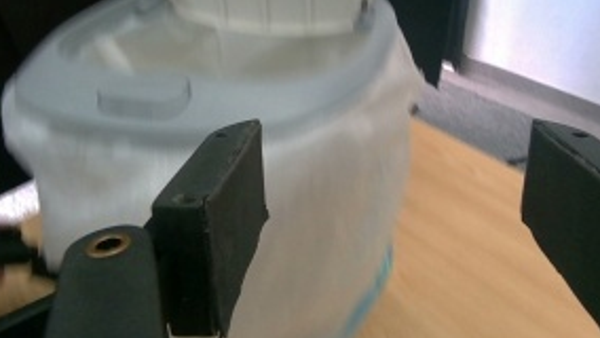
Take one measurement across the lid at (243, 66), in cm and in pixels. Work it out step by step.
Real size ≈ 17.6 cm
Edges: (34, 53), (373, 75)
Size in the image = √((373 - 34)² + (75 - 53)²) = 340 px
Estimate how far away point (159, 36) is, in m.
0.31
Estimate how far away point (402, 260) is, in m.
0.43
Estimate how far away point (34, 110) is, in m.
0.20
